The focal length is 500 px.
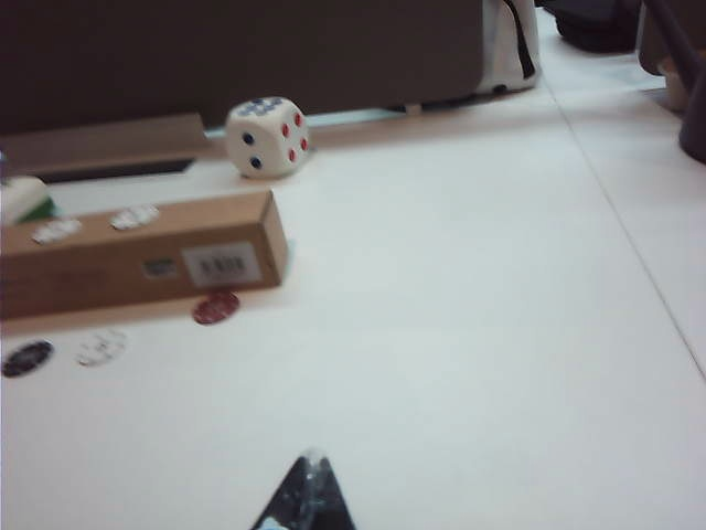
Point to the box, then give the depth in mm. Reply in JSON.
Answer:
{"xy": [134, 266], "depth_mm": 429}

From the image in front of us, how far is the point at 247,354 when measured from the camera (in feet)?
1.221

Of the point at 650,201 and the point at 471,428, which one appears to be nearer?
the point at 471,428

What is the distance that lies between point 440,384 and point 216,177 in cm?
47.7

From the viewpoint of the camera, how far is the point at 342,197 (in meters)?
0.568

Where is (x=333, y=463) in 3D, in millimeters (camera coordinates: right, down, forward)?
(-15, 113, 285)

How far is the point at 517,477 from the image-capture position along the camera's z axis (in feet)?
0.856

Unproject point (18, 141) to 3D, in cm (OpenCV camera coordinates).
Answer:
(-56.3, -20.0, 82.9)

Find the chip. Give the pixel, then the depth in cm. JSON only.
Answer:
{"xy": [215, 308], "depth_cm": 42.5}

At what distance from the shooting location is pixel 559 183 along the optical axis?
1.696ft

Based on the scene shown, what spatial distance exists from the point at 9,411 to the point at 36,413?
25 millimetres

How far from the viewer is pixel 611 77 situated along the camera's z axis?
761 millimetres

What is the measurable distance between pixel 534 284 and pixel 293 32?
51.0cm

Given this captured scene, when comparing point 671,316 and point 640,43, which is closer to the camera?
point 671,316

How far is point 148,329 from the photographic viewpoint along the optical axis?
418 millimetres

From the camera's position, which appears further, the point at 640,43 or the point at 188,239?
the point at 640,43

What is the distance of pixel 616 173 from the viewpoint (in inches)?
20.26

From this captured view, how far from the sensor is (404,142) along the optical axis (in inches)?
26.64

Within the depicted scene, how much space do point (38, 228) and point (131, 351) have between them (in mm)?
166
